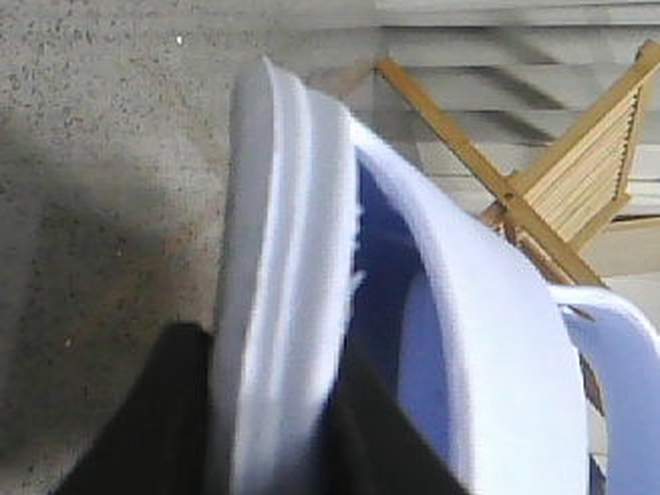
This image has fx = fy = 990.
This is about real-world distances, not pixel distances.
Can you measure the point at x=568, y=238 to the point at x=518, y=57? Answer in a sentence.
The distance separating the point at x=568, y=238 and the point at x=518, y=57 is roughly 0.305 m.
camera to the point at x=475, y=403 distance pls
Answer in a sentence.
The camera sees the point at x=475, y=403 at a depth of 0.145 m.
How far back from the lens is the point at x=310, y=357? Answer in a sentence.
From where the picture was taken, the point at x=310, y=357 is about 0.094 m away.
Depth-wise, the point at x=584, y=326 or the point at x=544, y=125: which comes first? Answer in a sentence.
Weighing the point at x=584, y=326 against the point at x=544, y=125 for camera distance, the nearer is the point at x=584, y=326.
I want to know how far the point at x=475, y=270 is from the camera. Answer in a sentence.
In camera coordinates, the point at x=475, y=270 has a depth of 0.158 m.
